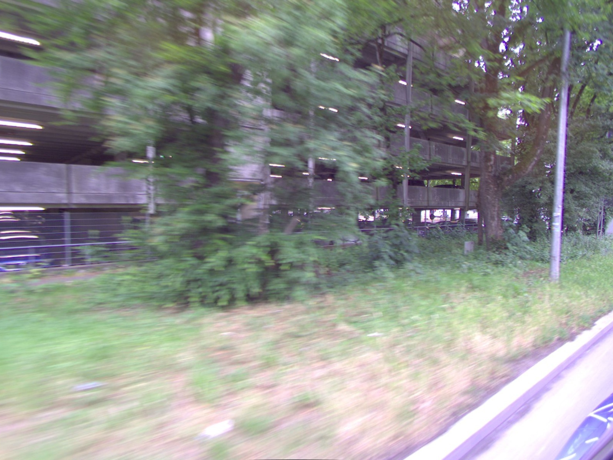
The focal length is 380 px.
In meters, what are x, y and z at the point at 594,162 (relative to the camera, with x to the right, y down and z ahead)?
(9.80, -2.21, 13.23)

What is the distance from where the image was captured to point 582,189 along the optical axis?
14163 mm

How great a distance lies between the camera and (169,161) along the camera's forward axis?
19.1 feet

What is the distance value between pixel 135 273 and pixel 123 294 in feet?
8.17

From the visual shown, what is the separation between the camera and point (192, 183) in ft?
19.6

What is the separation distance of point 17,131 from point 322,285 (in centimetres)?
1498

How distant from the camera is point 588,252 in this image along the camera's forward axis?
1295 cm

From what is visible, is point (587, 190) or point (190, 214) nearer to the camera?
point (190, 214)

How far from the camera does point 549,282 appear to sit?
7.91 m

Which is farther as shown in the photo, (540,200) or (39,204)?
(540,200)

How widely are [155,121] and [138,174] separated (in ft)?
2.30

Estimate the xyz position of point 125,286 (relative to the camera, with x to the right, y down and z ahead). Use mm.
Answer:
(-4287, 1276, 8908)

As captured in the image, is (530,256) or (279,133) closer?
(279,133)

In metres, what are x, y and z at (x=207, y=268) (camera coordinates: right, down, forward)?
(-1.52, 0.56, 5.79)

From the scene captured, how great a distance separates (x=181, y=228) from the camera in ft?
19.4

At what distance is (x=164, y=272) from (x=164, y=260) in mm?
959

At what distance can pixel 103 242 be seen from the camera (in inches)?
251

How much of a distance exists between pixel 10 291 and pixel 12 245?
2.41 meters

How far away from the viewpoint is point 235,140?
210 inches

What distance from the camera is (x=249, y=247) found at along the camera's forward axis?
5451 millimetres

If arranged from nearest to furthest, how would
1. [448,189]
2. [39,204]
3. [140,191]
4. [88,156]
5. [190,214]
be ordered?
[190,214]
[39,204]
[140,191]
[88,156]
[448,189]

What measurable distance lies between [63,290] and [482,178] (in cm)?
1266

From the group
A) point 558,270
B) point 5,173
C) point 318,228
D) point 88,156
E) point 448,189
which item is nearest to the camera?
point 318,228
